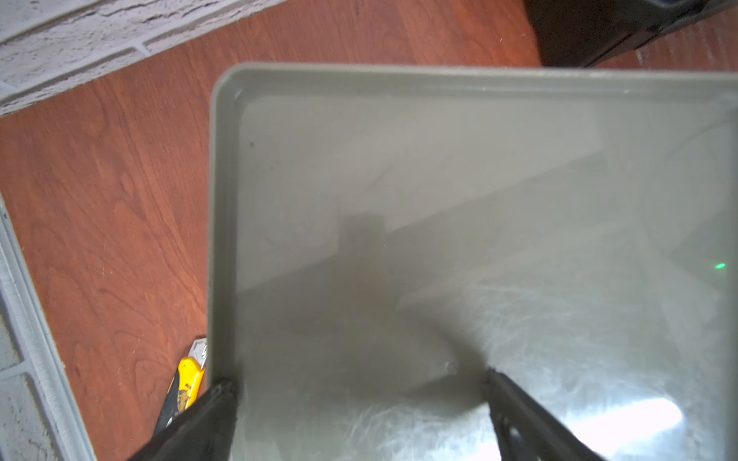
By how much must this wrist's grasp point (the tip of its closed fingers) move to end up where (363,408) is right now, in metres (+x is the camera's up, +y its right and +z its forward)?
(-0.013, 0.000, 0.007)

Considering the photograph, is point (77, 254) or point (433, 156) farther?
point (77, 254)

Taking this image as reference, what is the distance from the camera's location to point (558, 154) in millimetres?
106

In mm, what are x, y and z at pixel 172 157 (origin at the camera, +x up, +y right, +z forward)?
(91, -232, 314)

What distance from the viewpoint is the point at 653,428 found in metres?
0.106

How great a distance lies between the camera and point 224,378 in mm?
95

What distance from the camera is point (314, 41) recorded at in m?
0.312

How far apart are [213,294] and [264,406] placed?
0.147 ft

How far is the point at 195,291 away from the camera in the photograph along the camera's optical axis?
31.3 cm

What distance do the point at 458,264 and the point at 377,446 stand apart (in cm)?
7.4

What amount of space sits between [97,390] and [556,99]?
0.512m

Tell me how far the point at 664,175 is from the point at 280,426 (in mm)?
184

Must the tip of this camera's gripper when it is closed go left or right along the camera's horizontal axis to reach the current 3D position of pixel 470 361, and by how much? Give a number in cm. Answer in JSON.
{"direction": "right", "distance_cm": 4.3}

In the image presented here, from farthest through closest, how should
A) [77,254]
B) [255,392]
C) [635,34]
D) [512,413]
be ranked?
[77,254], [635,34], [255,392], [512,413]

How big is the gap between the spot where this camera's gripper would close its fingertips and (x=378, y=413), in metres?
0.017

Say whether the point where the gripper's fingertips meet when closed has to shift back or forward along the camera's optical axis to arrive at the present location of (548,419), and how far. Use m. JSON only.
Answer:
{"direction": "back", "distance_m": 0.027}

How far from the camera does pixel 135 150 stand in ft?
1.033

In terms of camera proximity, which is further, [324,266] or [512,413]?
[324,266]

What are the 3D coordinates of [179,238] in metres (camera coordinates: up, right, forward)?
(-0.001, -0.223, 0.314)

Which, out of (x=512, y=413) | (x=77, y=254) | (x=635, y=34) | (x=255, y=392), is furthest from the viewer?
(x=77, y=254)

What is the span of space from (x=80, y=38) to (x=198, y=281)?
0.265 m

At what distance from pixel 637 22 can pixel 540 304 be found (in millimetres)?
253

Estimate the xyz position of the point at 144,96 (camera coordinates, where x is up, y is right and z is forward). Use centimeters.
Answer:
(16.2, -26.6, 31.4)

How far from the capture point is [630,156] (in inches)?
4.26

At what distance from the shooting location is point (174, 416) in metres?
0.294

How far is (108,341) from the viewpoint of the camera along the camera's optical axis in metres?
0.316

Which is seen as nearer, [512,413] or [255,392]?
[512,413]
